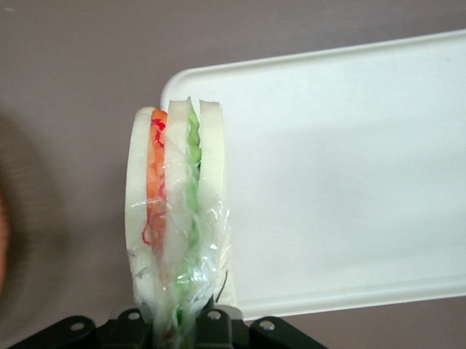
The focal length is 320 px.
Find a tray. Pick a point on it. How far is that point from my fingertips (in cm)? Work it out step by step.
Where the fingertips would meet: pixel (183, 291), depth ≈ 16.3 cm
Tray: pixel (335, 178), depth ≈ 32.4 cm
Ahead = object depth − fingertip depth = 32.4 − 16.3 = 16.1 cm
Right of the fingertips ≈ 14.4 cm
Down from the fingertips ≈ -6.5 cm
Distance = √(ahead² + right² + down²) = √(16.1² + 14.4² + (-6.5)²) = 22.6 cm
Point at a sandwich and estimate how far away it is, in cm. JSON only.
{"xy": [176, 211], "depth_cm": 12.9}
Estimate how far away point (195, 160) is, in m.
0.15
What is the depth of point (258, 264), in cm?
33.8
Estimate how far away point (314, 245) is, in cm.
33.5
